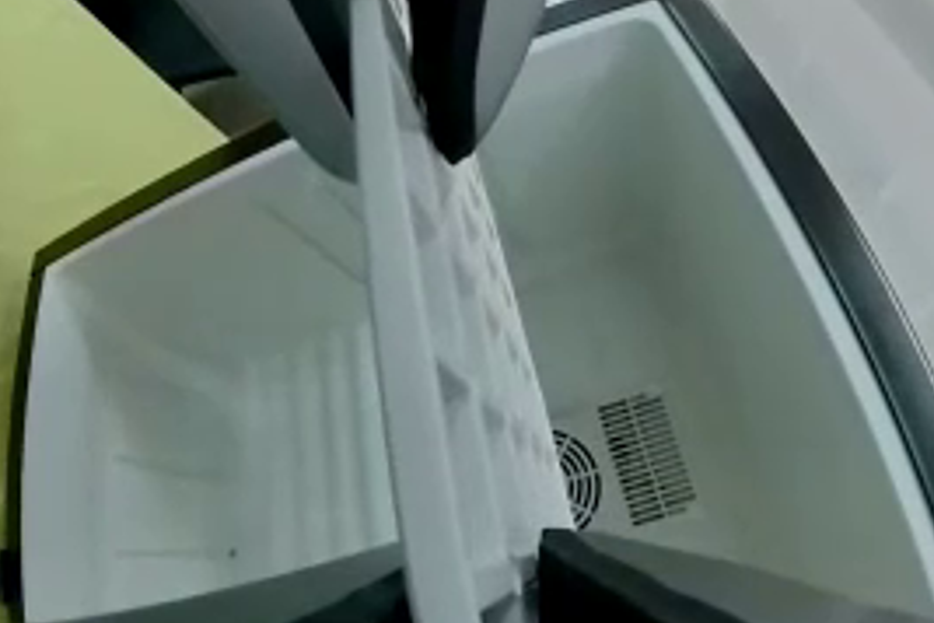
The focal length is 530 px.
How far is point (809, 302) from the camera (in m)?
0.177
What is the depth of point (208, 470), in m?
0.373
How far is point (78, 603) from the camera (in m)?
0.222
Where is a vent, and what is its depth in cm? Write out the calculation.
Position in the image: (641, 439)
Opposite edges: (626, 397), (667, 520)
Span in pixels = √((667 - 626)² + (520 - 397)²) = 130 px
True span ≈ 9.2 cm
Distance from the camera = focal length × true span / span in pixels = 530 × 9.2 / 130 = 37.5 cm
